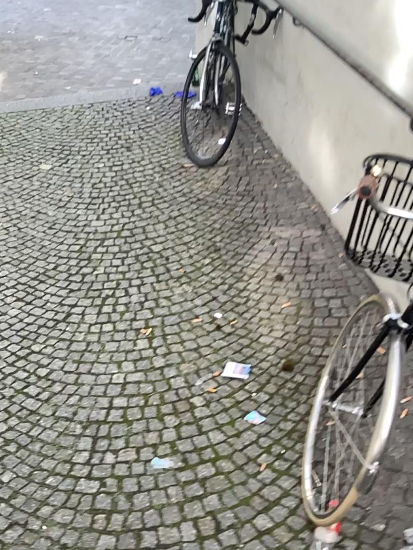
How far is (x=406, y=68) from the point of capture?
2.79m

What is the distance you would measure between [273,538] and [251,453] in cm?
37

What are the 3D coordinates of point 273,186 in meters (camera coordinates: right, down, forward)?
(0.36, -0.48, 4.36)

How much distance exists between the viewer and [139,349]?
312 cm

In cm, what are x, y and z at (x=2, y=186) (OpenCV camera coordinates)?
(-120, -52, 462)

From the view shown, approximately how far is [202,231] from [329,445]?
1844 millimetres

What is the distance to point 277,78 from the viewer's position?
466cm

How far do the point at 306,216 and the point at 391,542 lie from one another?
6.95 ft

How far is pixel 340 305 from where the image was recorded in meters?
3.25

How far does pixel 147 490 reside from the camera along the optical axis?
8.00 feet

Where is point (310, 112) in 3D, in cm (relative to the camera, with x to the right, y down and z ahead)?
(53, -82, 409)

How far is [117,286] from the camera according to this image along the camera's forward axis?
11.7ft

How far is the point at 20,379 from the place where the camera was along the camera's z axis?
2982 millimetres

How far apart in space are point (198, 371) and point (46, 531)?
0.89 m

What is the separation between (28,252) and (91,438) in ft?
4.82

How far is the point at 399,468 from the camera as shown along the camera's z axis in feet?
7.90

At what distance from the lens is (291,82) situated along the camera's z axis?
14.3 ft
